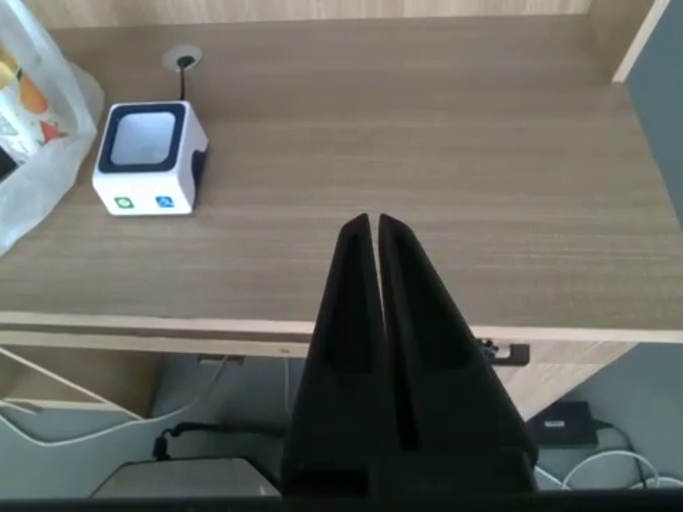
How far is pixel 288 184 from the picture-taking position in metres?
0.532

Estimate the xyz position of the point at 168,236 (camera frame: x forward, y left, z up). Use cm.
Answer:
(49.9, 18.8, 2.1)

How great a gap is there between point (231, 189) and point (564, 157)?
0.387 m

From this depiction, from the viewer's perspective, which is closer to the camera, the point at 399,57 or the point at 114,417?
the point at 399,57

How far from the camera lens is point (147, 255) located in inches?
19.22

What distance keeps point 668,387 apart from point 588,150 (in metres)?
0.847

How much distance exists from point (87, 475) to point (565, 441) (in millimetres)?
1051

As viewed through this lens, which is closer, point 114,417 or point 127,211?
point 127,211

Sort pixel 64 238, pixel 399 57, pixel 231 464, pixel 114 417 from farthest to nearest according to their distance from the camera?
1. pixel 114 417
2. pixel 231 464
3. pixel 399 57
4. pixel 64 238

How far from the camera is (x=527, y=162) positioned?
21.08 inches

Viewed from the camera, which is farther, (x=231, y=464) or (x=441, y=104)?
(x=231, y=464)

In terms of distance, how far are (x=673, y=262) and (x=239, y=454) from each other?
90.7 cm

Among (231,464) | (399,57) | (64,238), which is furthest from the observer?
(231,464)

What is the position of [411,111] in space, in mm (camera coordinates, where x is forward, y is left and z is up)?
(585, -89, 182)

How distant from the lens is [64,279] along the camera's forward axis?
476 mm

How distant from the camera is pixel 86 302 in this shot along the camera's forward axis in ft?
1.514

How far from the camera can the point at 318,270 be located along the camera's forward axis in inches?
18.57

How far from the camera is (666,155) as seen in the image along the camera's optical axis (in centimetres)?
145.4

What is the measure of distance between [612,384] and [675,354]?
18.8 cm

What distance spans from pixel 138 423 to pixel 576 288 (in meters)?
1.006

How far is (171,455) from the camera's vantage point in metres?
1.030

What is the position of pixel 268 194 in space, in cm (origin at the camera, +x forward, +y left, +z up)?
(52.6, 8.4, 7.1)

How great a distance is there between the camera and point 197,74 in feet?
2.099
